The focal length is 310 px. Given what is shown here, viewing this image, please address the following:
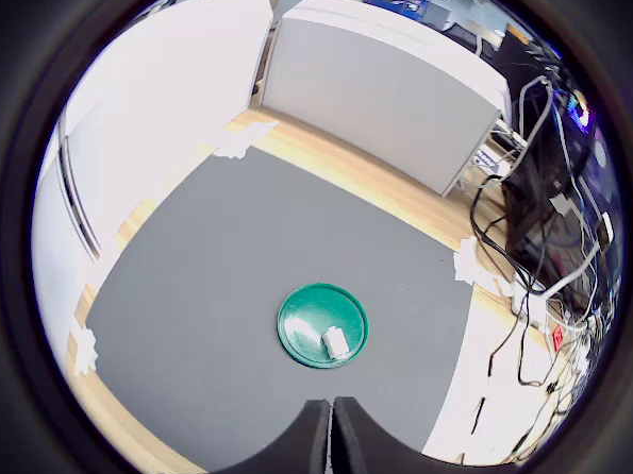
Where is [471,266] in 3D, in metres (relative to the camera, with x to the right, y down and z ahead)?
(0.209, 0.039, 0.357)

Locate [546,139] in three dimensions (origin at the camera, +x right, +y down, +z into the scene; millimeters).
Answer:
(386, -171, 304)

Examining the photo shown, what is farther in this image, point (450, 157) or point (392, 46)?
point (450, 157)

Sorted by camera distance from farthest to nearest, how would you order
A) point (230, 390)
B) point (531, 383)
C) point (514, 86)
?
point (514, 86) → point (531, 383) → point (230, 390)

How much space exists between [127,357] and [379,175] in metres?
0.409

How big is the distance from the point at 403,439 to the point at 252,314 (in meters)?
0.202

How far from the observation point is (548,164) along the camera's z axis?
29.6 centimetres

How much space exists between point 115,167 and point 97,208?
0.163 ft

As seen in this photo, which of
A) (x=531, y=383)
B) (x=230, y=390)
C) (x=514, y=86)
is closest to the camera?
(x=230, y=390)

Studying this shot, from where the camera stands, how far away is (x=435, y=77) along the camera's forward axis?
0.284m

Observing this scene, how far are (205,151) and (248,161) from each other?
68 millimetres

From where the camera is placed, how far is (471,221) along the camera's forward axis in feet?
1.327

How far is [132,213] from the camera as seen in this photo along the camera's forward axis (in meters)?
0.298

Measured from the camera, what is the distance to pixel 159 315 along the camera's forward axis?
24.3 cm

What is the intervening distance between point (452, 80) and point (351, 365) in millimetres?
340

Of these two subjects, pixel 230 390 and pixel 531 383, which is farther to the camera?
pixel 531 383

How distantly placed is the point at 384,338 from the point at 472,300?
0.458 ft

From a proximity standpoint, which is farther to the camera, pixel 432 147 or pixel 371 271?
pixel 432 147

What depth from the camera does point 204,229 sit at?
0.310 m

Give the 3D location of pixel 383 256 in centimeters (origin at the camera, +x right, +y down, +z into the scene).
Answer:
(7.5, 2.2, 33.5)

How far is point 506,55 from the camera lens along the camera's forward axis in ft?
0.939

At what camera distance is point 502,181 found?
46.6 cm

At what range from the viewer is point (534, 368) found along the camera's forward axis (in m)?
0.271
